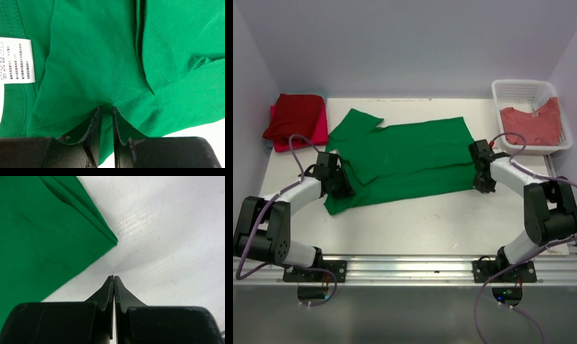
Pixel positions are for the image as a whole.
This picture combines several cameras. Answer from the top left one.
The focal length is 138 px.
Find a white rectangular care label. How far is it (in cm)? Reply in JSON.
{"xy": [17, 60], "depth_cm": 10.6}
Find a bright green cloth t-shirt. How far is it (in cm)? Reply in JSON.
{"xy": [88, 63], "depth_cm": 12.1}
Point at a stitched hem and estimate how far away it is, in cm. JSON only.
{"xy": [156, 70], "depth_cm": 14.7}
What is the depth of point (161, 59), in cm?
14.6
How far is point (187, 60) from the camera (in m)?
0.160
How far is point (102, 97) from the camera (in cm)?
13.7
